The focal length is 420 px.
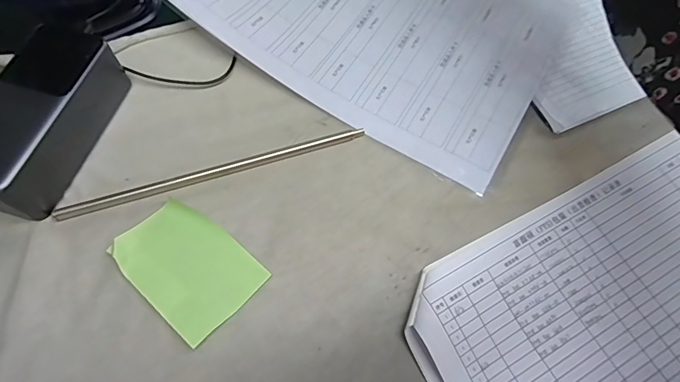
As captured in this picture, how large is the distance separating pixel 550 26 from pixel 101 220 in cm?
39.7

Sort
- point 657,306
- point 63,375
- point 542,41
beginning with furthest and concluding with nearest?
point 542,41 → point 657,306 → point 63,375

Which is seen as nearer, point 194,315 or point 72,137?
point 194,315

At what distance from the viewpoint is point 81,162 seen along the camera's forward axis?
12.66 inches

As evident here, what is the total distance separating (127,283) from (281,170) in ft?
0.42

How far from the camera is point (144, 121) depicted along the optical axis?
0.33 m

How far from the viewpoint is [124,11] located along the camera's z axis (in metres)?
0.38

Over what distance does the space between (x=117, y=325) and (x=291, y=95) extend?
8.15 inches

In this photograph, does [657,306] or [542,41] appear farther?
[542,41]

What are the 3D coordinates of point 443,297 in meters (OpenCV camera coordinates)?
(0.067, 0.069, 0.270)

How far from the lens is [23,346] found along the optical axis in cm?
26.5

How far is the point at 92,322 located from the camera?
271mm

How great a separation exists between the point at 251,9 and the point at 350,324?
0.28 metres

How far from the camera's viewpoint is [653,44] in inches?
8.94

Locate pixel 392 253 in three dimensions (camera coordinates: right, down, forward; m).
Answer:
(0.037, 0.044, 0.295)

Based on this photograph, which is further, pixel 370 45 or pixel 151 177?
pixel 370 45

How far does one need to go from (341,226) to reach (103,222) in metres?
0.16

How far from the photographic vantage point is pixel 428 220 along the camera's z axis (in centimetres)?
30.5

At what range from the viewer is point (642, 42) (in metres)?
0.24

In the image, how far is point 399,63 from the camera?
364 mm

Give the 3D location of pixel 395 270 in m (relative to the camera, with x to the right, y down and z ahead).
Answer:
(0.038, 0.055, 0.290)

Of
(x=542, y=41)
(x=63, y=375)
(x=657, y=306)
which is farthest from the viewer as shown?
(x=542, y=41)

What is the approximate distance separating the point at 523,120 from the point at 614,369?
0.19m
